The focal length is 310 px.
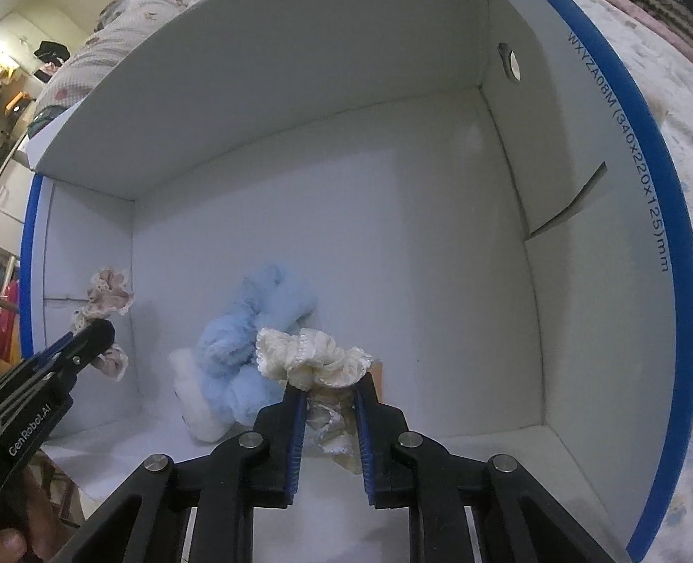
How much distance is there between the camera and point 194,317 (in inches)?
8.43

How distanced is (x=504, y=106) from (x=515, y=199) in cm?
5.5

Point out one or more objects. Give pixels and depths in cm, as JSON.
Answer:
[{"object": "cream scrunchie", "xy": [312, 357], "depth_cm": 10.3}]

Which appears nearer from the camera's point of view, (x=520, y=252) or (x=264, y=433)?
(x=264, y=433)

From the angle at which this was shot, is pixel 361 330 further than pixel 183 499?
Yes

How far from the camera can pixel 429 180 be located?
0.561 feet

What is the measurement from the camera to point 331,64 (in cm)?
14.6

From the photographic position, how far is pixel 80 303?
188mm

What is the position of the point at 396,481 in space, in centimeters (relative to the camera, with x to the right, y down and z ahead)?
(1.3, 4.9, 6.4)

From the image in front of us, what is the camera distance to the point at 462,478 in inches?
2.51

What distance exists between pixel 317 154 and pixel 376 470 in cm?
18.6

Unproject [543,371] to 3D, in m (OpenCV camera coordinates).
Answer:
(0.111, 0.048, 0.141)

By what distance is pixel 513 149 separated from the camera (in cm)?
14.5

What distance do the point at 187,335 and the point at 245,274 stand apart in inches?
2.88

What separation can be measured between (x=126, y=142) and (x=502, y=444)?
0.314 metres

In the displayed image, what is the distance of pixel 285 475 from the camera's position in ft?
0.215

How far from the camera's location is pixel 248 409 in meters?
0.150

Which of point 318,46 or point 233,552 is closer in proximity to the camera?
point 233,552
